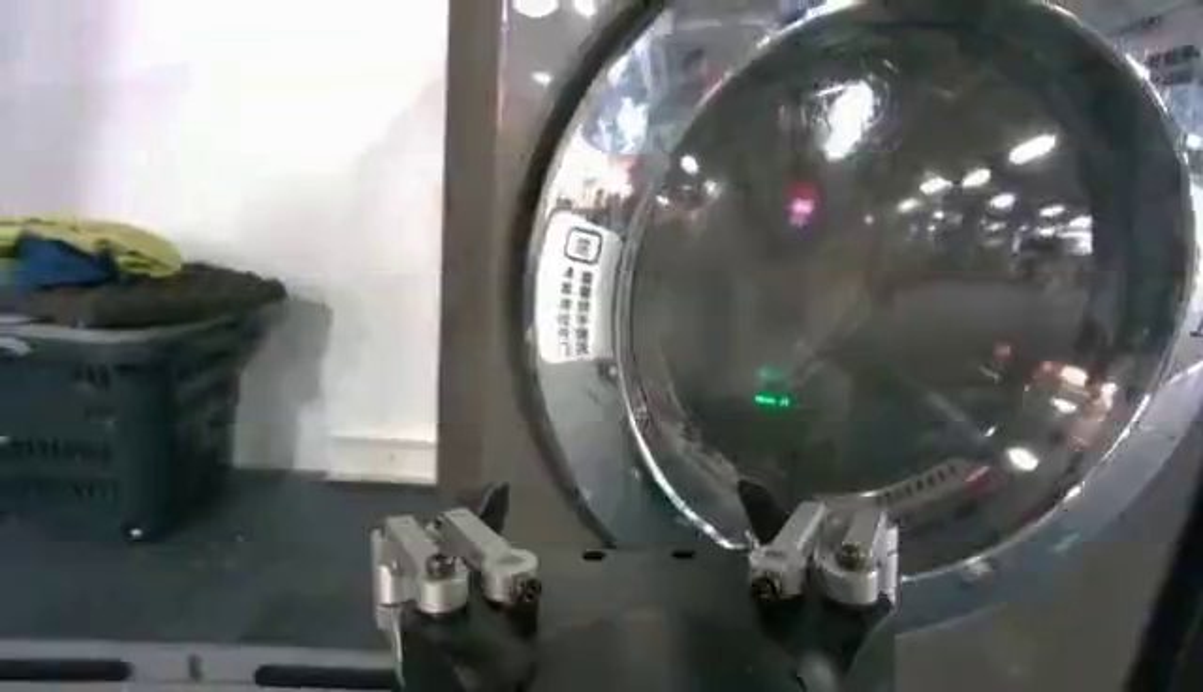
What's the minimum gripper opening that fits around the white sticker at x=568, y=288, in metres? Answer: 0.054 metres
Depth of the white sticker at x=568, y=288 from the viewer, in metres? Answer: 0.437 metres
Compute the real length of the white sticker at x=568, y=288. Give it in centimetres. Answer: 10.2 centimetres
